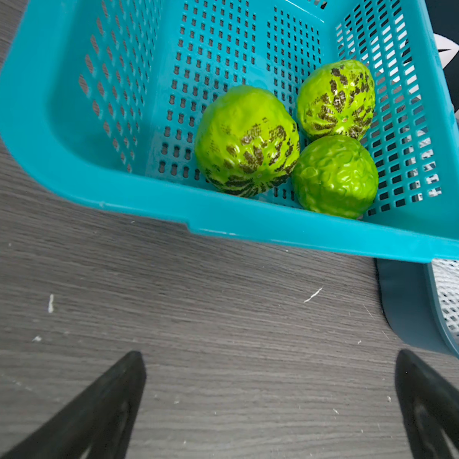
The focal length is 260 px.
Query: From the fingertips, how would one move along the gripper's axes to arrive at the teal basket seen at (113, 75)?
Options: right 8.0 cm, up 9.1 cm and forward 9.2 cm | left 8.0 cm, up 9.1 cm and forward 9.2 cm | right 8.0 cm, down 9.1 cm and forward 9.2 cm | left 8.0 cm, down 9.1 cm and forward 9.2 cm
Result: left 8.0 cm, up 9.1 cm and forward 9.2 cm
